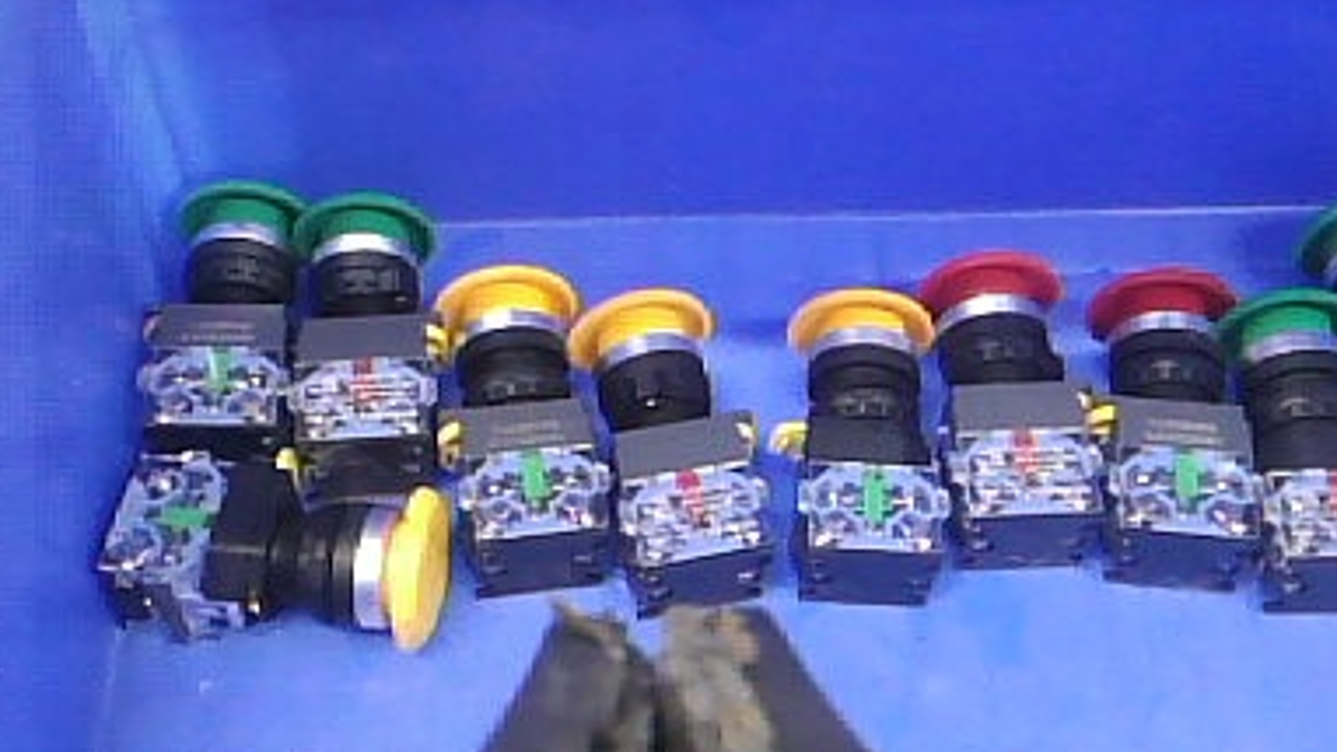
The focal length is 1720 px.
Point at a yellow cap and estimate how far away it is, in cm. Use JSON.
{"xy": [628, 316], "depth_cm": 43.5}
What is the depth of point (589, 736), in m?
0.09
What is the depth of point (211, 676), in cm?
40.4
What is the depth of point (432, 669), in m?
0.41
